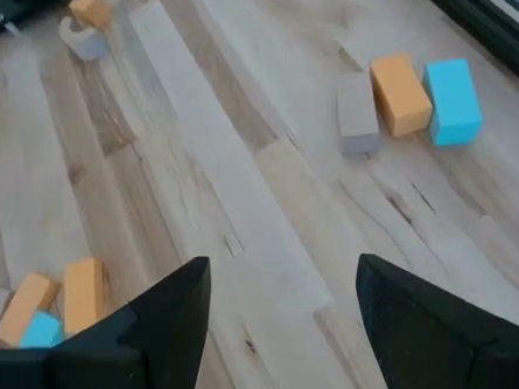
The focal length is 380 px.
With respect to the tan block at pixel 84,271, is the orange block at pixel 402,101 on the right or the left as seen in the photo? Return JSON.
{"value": "right"}
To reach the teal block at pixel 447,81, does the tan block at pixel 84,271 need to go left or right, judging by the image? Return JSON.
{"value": "right"}
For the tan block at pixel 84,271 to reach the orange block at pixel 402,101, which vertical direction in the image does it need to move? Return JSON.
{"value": "up"}
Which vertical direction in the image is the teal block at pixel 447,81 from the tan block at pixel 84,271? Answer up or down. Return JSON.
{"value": "up"}
